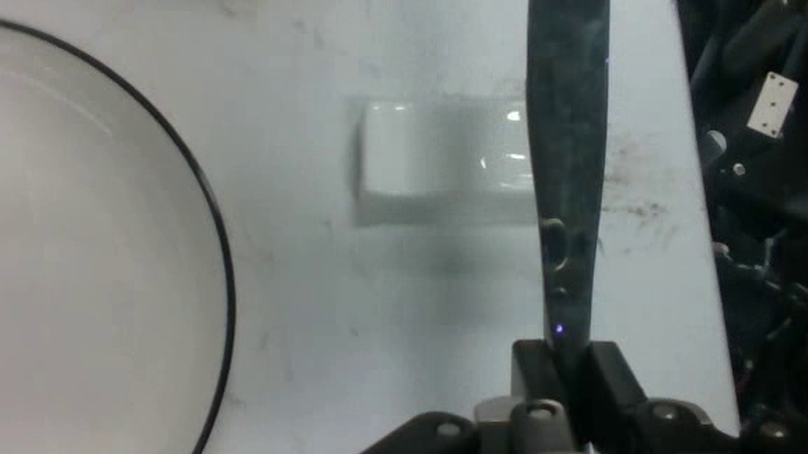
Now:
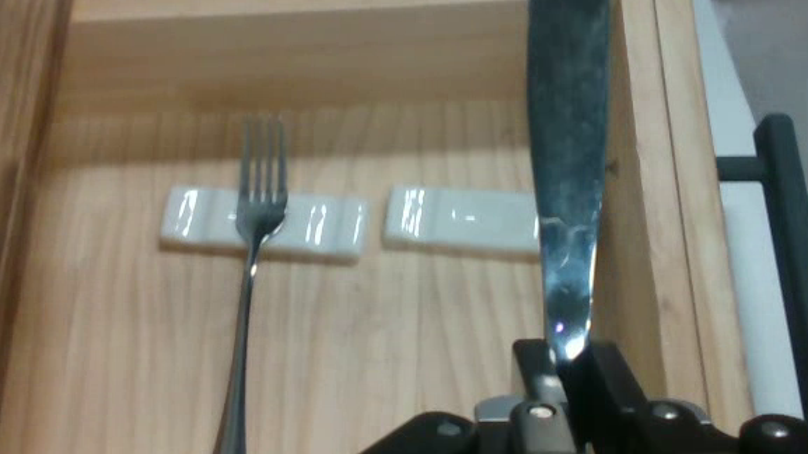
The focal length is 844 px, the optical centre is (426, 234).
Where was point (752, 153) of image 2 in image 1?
out of view
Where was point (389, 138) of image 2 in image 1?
out of view
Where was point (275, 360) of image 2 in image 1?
out of view
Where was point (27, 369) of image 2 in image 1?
out of view
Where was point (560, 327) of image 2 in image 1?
moved
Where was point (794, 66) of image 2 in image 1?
out of view
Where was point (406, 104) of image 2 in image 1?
out of view
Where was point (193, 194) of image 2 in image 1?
out of view
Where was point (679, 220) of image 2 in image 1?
out of view
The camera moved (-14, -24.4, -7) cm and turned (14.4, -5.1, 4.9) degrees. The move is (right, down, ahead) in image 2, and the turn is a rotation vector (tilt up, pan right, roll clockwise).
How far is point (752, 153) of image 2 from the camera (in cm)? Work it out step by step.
In image 1: out of view, so can't triangulate
Depth ~ 48.7 cm
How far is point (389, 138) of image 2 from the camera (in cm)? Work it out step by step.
In image 1: out of view, so can't triangulate
Depth ~ 50.5 cm
